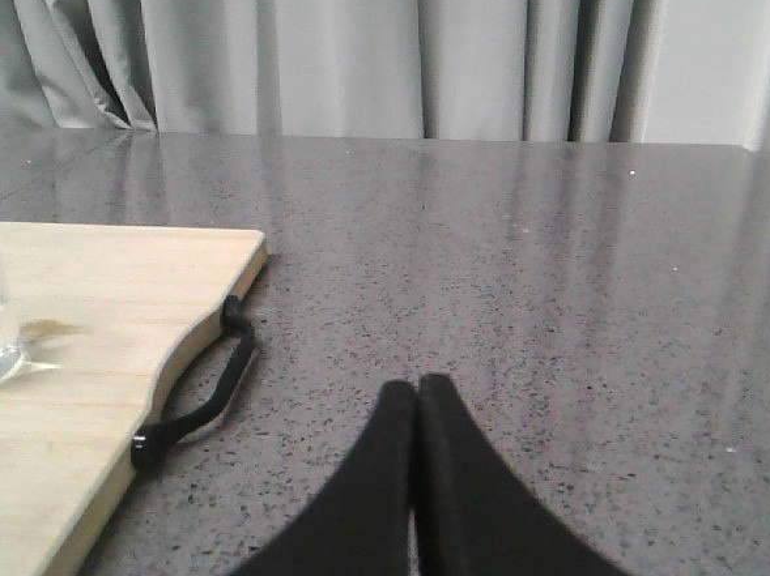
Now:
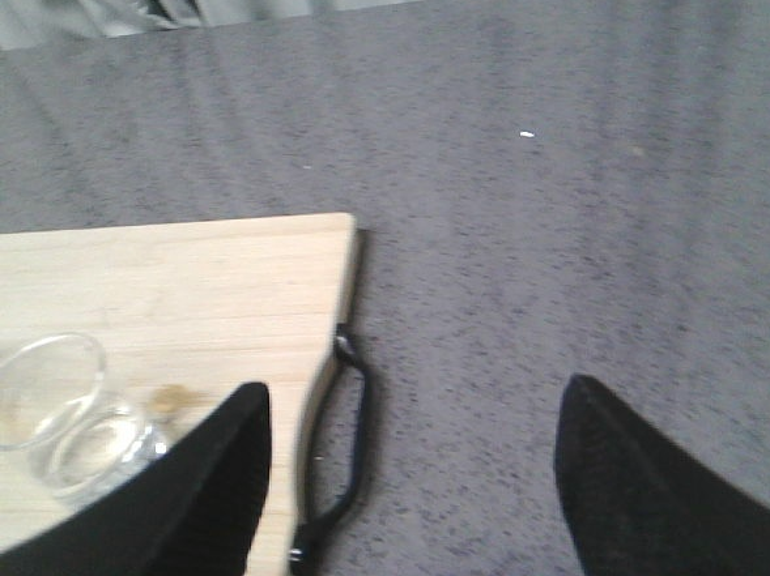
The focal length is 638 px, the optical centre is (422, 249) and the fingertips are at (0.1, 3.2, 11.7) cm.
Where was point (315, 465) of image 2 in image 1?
[180, 399]
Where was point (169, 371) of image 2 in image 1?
[46, 311]
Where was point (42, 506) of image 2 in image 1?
out of view
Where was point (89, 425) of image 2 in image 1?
out of view
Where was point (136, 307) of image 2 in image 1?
[27, 270]
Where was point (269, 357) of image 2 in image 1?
[155, 308]
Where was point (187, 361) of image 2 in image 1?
[68, 306]
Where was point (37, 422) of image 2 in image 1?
out of view
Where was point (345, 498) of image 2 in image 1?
[202, 410]
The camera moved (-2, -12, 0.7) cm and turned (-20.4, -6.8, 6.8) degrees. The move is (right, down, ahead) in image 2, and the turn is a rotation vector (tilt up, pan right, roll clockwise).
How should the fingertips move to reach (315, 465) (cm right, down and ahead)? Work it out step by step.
Match in image 1: (180, 399)
Lens distortion: small
Without the rotation = (180, 399) rotated by (20.4, 6.8, -6.8) degrees = (274, 189)
Shift in y = 189 - 465 = -276 px
Pixels from centre = 189 - 249 = -60 px
Depth = (focal length · move down - pixels from centre · move ahead) / shift = (638 · (-12) - (-60) · 0.7) / (-276) = (-7656 - (-42)) / (-276) = -7614 / (-276) = 27.6 cm
Right of the camera = (x - centre x) · depth / focal length = (315 - 422) · 27.6 / 638 = -4.6 cm
Down from the camera = (y - centre y) · depth / focal length = (465 - 249) · 27.6 / 638 = 9.3 cm
Offset = (right, down, depth) - fingertips = (-4.6, 9.3, 27.6) - (0.1, 3.2, 11.7) = (-4.7, 6.1, 15.9) cm
Between the fingers? no
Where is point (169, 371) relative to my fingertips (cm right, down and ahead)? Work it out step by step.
Match in image 1: (46, 311)
Lens distortion: small
Without the rotation = (46, 311) rotated by (20.4, 6.8, -6.8) degrees = (133, 122)
Shift in y = 122 - 371 = -249 px
Pixels from centre = 122 - 249 = -127 px
Depth = (focal length · move down - pixels from centre · move ahead) / shift = (638 · (-12) - (-127) · 0.7) / (-249) = (-7656 - (-88.9)) / (-249) = -7567.1 / (-249) = 30.4 cm
Right of the camera = (x - centre x) · depth / focal length = (169 - 422) · 30.4 / 638 = -12.1 cm
Down from the camera = (y - centre y) · depth / focal length = (371 - 249) · 30.4 / 638 = 5.8 cm
Offset = (right, down, depth) - fingertips = (-12.1, 5.8, 30.4) - (0.1, 3.2, 11.7) = (-12.2, 2.6, 18.7) cm
Between the fingers? no
